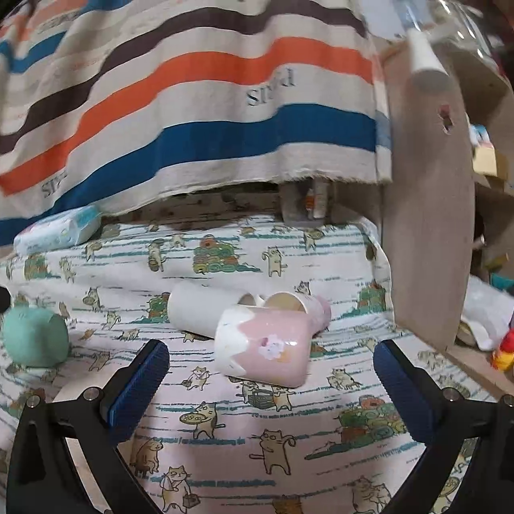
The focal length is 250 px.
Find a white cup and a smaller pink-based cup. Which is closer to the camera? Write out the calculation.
White cup: at (195, 306), depth ≈ 33.0 cm
Smaller pink-based cup: at (259, 343), depth ≈ 22.5 cm
Depths: 22.5 < 33.0
Answer: smaller pink-based cup
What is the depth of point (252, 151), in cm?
38.6
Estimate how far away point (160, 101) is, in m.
0.30
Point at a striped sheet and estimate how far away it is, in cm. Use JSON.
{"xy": [122, 105], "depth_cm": 31.6}
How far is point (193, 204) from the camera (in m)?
0.52
